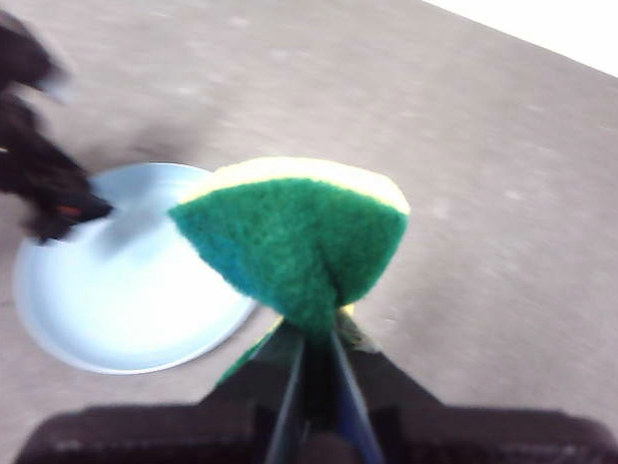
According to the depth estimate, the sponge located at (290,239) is 10.4 cm from the camera.
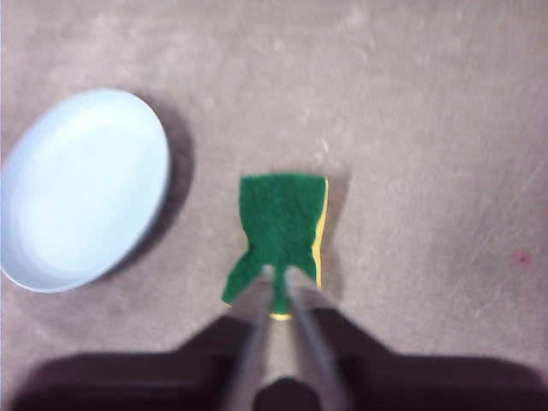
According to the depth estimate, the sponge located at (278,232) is 27.4 cm from the camera.
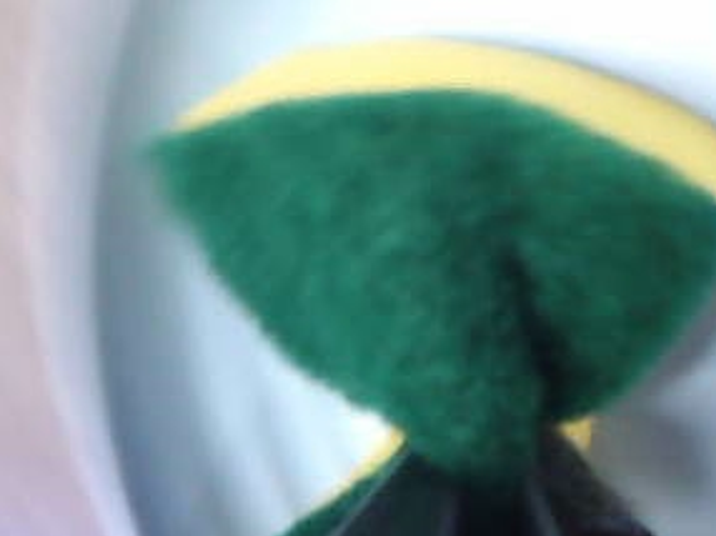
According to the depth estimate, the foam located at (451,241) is 15.1 cm from the camera.
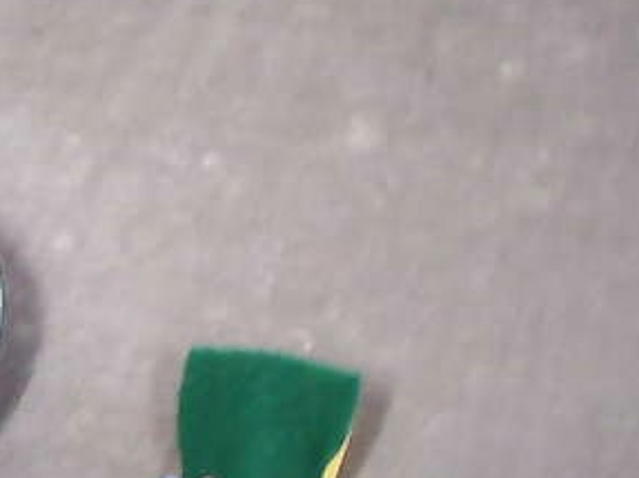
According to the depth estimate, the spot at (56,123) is 53.1 cm from the camera.
